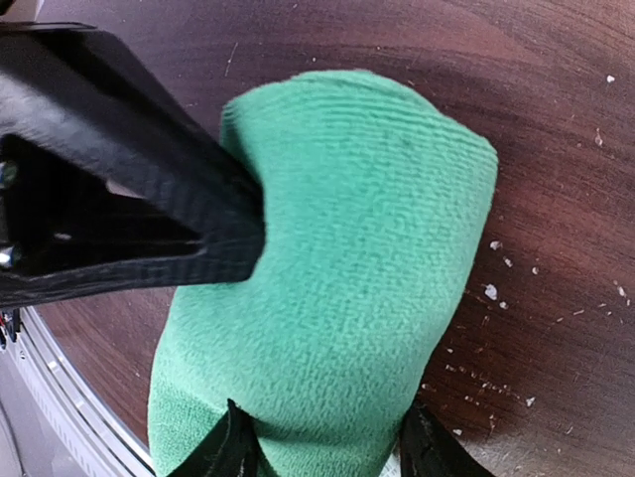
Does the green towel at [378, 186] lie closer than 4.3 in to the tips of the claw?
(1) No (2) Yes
(2) Yes

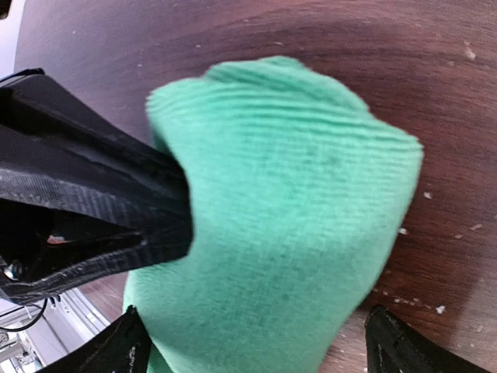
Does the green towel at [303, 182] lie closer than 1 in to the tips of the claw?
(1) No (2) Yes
(1) No

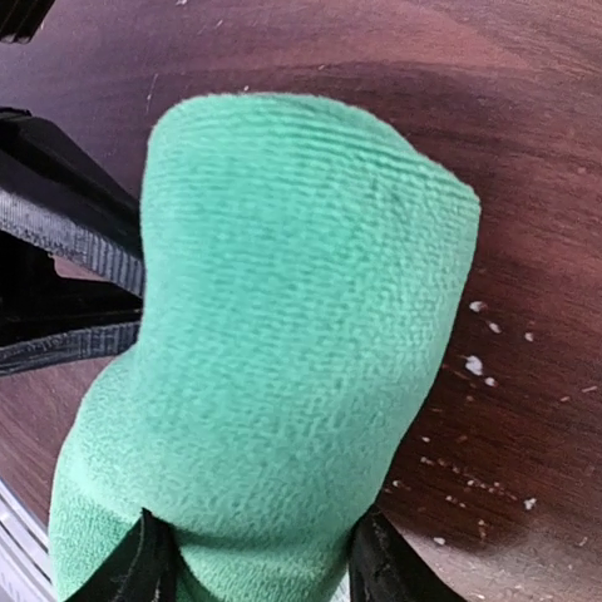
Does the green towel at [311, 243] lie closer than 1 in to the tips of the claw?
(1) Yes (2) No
(2) No

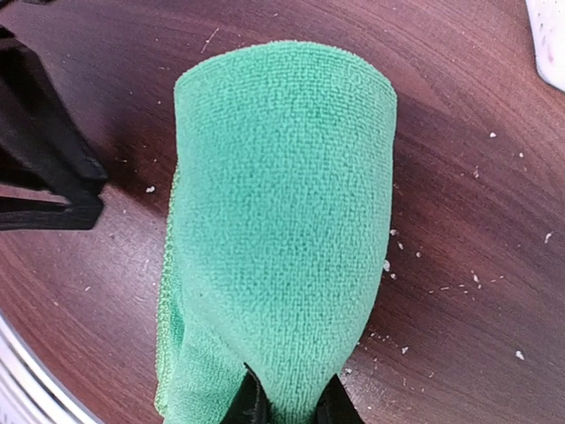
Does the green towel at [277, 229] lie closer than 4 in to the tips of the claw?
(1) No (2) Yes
(2) Yes

